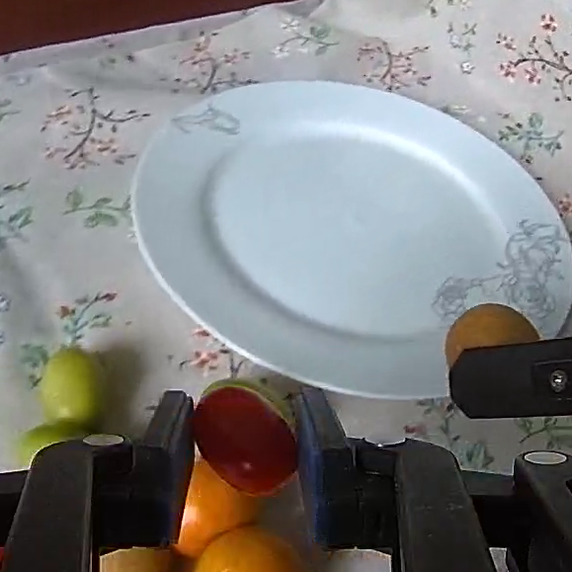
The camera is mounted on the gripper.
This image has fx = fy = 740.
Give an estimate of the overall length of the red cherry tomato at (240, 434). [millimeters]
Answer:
24 millimeters
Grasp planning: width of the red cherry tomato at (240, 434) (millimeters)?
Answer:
17 millimeters
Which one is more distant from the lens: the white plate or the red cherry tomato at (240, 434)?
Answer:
the white plate
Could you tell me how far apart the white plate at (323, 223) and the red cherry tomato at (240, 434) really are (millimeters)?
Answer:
202 millimeters
